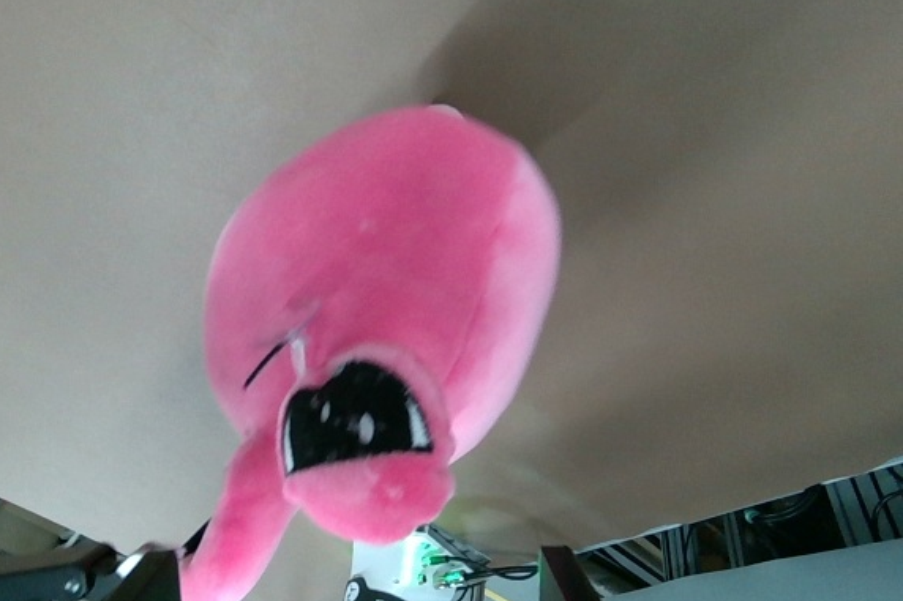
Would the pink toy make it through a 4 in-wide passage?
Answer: No.
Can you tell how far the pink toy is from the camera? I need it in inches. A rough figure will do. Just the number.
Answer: 9
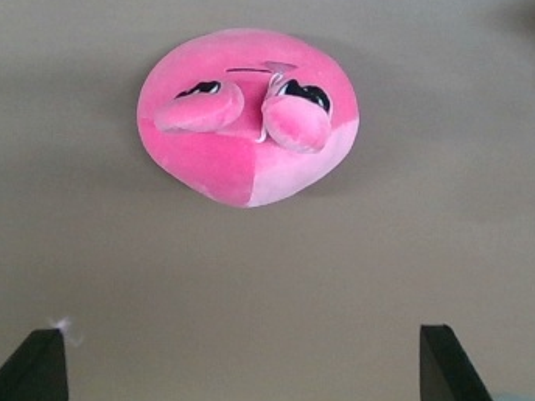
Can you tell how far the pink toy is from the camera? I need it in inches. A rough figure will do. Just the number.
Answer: 17
